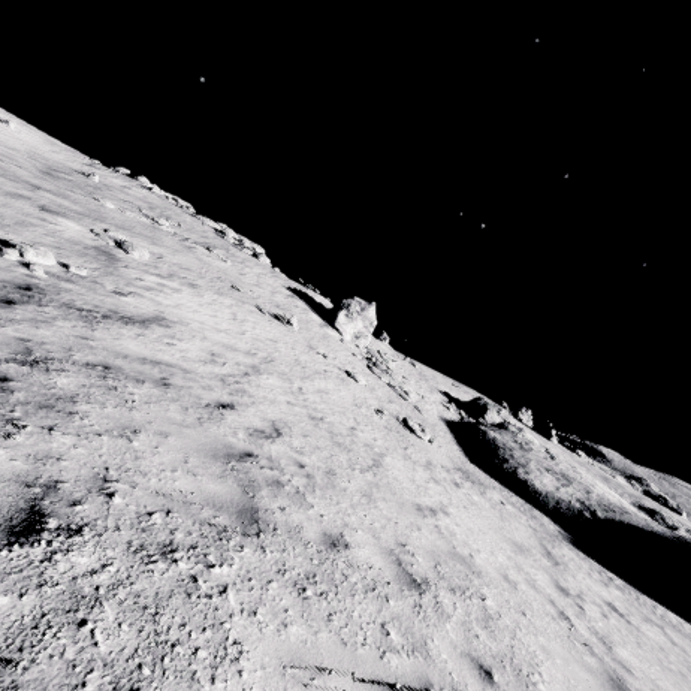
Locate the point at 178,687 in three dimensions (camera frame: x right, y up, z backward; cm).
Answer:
(-90, -189, -287)

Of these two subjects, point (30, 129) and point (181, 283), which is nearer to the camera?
point (181, 283)

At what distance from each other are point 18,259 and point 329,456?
8.57m

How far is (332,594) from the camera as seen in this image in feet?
15.3

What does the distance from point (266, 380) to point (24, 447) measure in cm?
915

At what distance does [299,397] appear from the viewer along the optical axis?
14056 mm

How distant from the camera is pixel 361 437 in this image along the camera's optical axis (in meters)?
13.6

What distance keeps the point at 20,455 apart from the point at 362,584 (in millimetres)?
3376

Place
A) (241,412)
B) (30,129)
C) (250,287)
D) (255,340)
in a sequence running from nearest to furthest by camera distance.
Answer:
(241,412), (255,340), (250,287), (30,129)

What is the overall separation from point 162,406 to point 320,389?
10.1 metres

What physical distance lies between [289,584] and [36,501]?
2.10 meters

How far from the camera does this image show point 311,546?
541 cm

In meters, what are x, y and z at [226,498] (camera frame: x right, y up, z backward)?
(-1.25, -1.66, -5.47)

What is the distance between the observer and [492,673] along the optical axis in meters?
4.73

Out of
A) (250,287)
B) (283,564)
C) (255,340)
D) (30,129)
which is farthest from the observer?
(30,129)

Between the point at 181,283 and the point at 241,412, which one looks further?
the point at 181,283

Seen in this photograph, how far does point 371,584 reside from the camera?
5.27 m

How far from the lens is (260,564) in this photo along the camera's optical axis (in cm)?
453

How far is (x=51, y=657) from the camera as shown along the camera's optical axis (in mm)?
2687

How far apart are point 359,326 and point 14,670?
30653mm

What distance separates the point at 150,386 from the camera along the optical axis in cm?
810

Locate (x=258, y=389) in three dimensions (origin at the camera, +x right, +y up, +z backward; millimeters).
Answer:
(-2091, -1078, -12221)

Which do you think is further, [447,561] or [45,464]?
[447,561]
